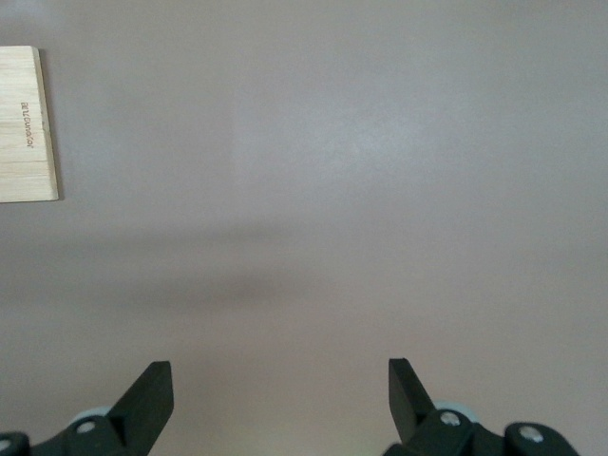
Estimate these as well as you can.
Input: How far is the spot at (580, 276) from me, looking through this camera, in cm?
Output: 64.6 centimetres
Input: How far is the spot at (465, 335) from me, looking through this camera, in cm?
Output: 65.9 centimetres
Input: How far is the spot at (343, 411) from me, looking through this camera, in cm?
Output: 67.8 centimetres
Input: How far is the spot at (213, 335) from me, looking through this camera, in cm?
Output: 65.2 centimetres
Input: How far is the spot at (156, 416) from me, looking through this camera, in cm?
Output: 13.4 centimetres
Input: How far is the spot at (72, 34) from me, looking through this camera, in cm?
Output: 57.3 centimetres
